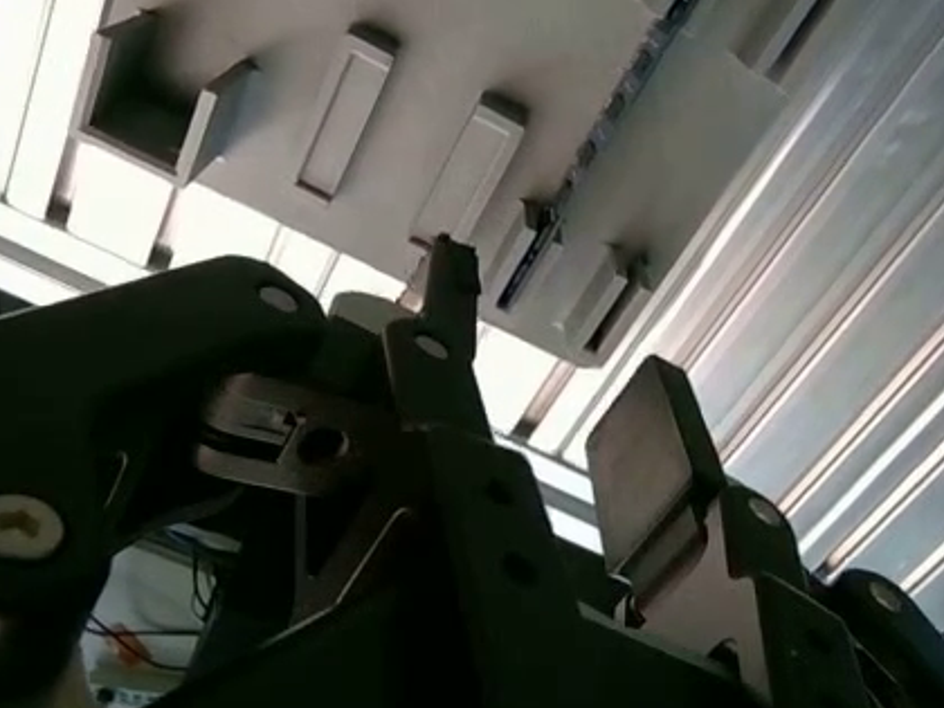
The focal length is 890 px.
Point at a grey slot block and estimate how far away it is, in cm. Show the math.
Position in the image: (362, 64)
Opposite edges: (308, 190), (377, 33)
Size in pixels = sqrt((377 - 308)^2 + (190 - 33)^2) = 171 px
Actual size: about 5.7 cm
Depth = focal length * actual size / size in pixels = 890 * 5.7 / 171 = 29.7 cm
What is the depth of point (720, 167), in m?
0.306
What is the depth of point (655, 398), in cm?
14.7
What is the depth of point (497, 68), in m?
0.291
